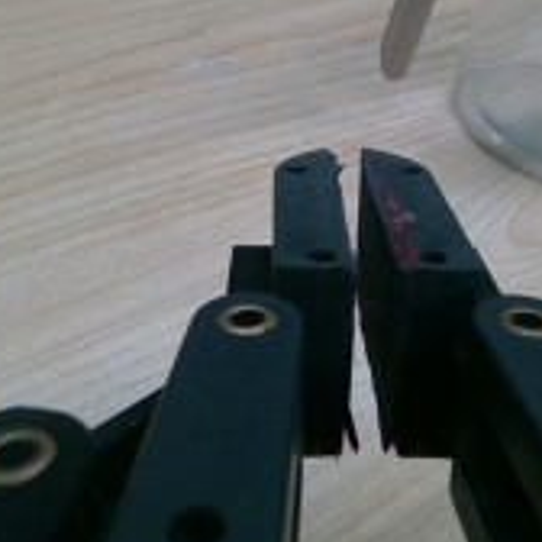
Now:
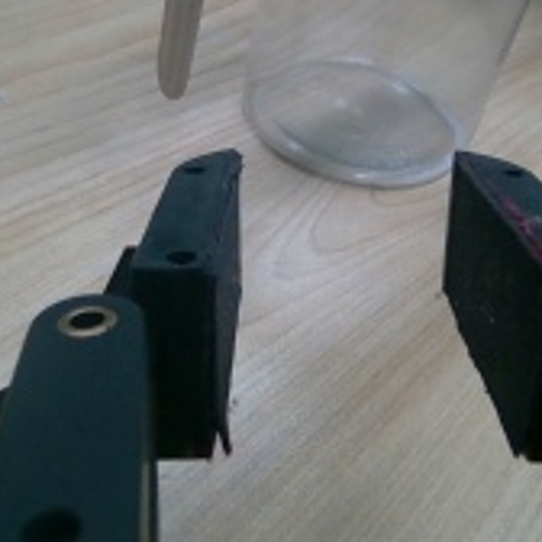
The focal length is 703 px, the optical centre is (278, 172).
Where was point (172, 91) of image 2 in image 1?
[393, 72]
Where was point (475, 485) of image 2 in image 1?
out of view
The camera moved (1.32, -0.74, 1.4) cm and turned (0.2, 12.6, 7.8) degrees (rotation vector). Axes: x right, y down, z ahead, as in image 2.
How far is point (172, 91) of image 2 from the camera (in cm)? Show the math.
In image 1: (393, 72)
Lens distortion: small
Corrected for the turn = (393, 72) rotated by (-0.2, -12.6, -7.8) degrees = (224, 71)
Shift in x = 224 - 172 = 52 px
Pixels from centre = 224 - 278 = -54 px
Depth = (focal length · move right - pixels from centre · move ahead) / shift = (703 · 1.32 - (-54) · 1.4) / 52 = (927.96 - (-75.6)) / 52 = 1003.56 / 52 = 19.3 cm
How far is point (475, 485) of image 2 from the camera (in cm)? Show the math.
In image 1: out of view, so can't triangulate
Depth by eye ≈ 14.6 cm
